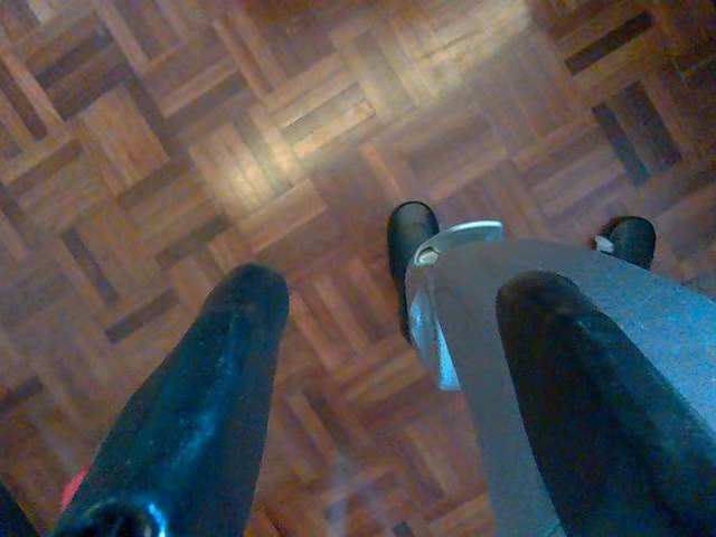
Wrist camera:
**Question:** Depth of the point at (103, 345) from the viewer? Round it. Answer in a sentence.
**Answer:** Seen from the camera, the point at (103, 345) lies at a depth of 67 cm.

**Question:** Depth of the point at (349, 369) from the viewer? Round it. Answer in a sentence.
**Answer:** Seen from the camera, the point at (349, 369) lies at a depth of 67 cm.

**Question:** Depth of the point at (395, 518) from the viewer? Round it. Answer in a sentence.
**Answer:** Seen from the camera, the point at (395, 518) lies at a depth of 69 cm.

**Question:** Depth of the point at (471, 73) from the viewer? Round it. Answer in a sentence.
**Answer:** Seen from the camera, the point at (471, 73) lies at a depth of 61 cm.

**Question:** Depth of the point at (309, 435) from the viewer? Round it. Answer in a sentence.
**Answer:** Seen from the camera, the point at (309, 435) lies at a depth of 68 cm.

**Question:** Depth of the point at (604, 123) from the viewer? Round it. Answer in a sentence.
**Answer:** Seen from the camera, the point at (604, 123) lies at a depth of 62 cm.

